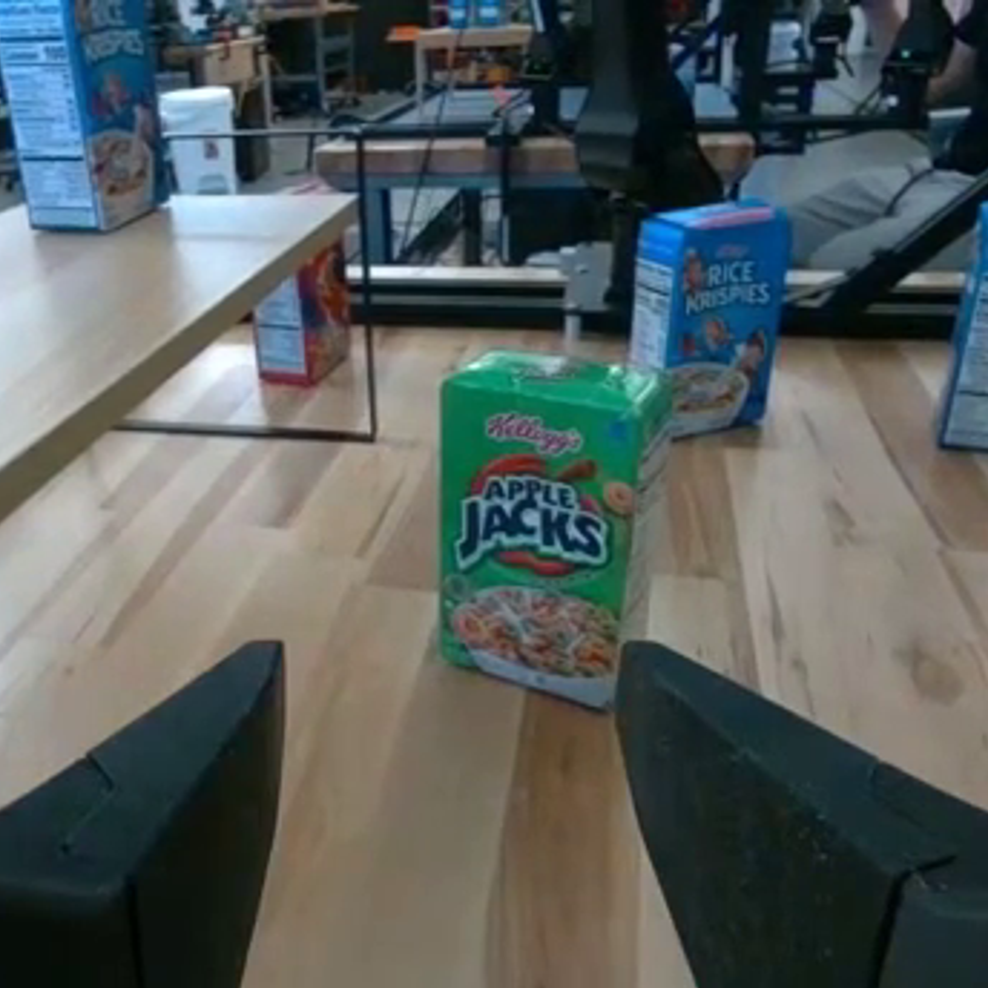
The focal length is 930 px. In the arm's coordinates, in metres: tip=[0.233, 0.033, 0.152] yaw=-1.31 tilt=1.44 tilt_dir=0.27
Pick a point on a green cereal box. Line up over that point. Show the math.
Green cereal box: at (555, 420)
Where the gripper would land: below the image
Error right in the image ~ 0.045 m
Error up in the image ~ 0.199 m
Image right, in the arm's axes = (cos(yaw), sin(yaw)) = (cos(-1.31), sin(-1.31)) = (0.258, -0.966)
Image up, in the arm's axes = (-sin(yaw), cos(yaw)) = (0.966, 0.258)
Move = error right * image right + error up * image up = 0.045 * (0.258, -0.966) + 0.199 * (0.966, 0.258) = (0.204, 0.008) m
New position = tip + move = (0.233, 0.033) + (0.204, 0.008) = (0.437, 0.041) m
Distance to move = sqrt(0.204**2 + 0.008**2) = 0.204 m
Lined up before moving (within 0.02 m)? 0.204 >= 0.02, so no
